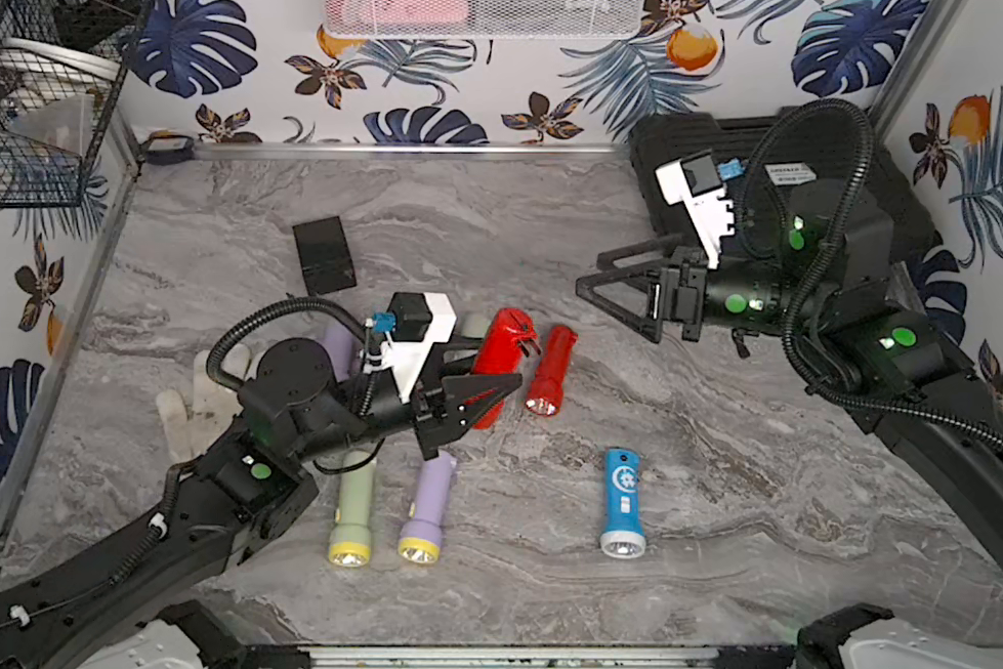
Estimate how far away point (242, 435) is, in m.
0.64
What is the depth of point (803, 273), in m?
0.55
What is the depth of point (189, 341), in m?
1.02
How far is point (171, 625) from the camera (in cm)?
65.9
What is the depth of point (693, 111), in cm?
122.6
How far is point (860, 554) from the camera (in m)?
0.85
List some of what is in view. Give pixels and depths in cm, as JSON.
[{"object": "small black box", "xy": [323, 246], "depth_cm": 107.4}, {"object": "black tape roll", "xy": [165, 145], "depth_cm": 124.0}, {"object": "blue flashlight", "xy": [623, 537], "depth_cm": 82.0}]
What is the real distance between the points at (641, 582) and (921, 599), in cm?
29.7
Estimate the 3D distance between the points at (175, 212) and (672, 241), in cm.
78.7
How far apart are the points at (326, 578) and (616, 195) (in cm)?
68.5
